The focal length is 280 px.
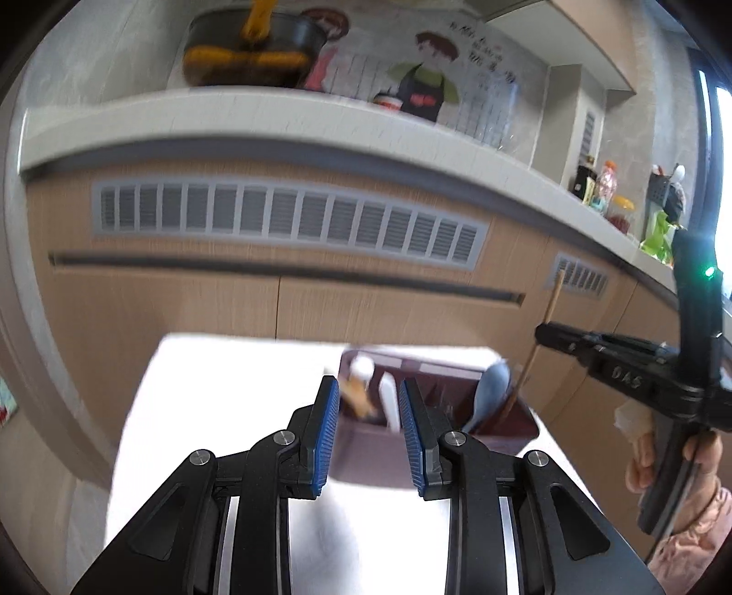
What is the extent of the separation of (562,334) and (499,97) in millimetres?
1051

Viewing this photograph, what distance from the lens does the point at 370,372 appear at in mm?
237

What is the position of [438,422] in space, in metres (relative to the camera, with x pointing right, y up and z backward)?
(0.025, -0.039, -0.090)

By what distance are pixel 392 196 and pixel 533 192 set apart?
22.3cm

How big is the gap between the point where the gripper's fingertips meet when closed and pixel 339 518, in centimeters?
17.1

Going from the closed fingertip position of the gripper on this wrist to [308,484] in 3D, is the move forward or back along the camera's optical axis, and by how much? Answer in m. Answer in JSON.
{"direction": "back", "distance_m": 0.067}

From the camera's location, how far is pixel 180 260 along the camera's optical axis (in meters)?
0.317

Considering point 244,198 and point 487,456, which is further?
point 244,198

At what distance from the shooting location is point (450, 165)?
0.308 meters

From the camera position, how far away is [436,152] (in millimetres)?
296

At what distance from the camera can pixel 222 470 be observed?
0.065 m

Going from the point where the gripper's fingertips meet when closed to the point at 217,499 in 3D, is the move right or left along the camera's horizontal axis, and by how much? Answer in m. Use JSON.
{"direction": "left", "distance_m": 0.043}

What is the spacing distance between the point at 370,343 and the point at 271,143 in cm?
32.9

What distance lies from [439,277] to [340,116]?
0.269 m

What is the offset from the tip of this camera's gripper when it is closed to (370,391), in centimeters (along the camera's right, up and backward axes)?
(0.4, -4.0, -12.3)

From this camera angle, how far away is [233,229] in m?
0.313

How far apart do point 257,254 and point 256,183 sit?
0.092 m

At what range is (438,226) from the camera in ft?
1.228

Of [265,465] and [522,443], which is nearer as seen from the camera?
[265,465]

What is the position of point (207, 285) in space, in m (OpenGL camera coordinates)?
(-0.220, 0.033, -0.341)

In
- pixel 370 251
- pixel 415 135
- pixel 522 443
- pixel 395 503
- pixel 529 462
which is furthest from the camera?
pixel 370 251

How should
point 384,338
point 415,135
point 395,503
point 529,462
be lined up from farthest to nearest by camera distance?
1. point 384,338
2. point 415,135
3. point 395,503
4. point 529,462

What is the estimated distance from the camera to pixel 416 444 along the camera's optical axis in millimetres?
81

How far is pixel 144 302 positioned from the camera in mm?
323

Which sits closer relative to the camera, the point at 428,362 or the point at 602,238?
the point at 428,362

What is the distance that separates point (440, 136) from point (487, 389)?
291mm

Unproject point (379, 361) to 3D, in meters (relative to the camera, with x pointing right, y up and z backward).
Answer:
(0.012, -0.047, -0.252)
